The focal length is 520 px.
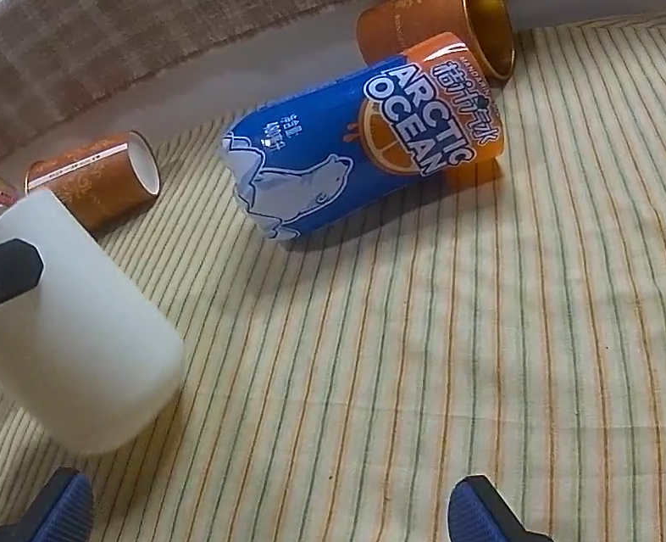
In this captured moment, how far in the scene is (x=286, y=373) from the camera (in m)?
0.214

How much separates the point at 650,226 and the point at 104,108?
411 mm

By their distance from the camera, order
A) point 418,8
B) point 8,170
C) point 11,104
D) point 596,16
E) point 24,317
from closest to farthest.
point 24,317 < point 418,8 < point 596,16 < point 11,104 < point 8,170

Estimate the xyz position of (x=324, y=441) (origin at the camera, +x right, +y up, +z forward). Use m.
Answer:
(-0.002, -0.063, 0.186)

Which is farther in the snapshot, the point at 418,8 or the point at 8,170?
the point at 8,170

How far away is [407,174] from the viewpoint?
0.236m

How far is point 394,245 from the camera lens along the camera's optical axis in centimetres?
24.1

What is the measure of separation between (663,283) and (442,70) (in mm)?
126

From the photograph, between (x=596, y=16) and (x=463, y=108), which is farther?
(x=596, y=16)

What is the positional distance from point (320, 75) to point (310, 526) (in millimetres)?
316

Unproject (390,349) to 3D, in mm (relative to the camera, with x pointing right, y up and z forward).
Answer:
(23, -30, 203)

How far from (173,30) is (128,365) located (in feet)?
0.916

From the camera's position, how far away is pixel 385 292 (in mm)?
223

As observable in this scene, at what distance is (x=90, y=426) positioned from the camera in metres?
0.182

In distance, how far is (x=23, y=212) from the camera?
0.163 meters

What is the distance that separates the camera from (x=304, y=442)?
7.42 inches

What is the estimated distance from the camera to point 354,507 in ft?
0.539

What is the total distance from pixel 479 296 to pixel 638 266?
6.8 cm

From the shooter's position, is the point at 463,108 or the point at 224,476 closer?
the point at 224,476

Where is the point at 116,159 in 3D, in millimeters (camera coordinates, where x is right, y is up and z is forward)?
(-144, 78, 327)

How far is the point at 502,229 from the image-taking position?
8.76 inches

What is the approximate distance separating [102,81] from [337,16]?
0.200 m

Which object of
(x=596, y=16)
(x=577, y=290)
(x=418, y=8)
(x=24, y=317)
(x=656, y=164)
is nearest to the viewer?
(x=24, y=317)
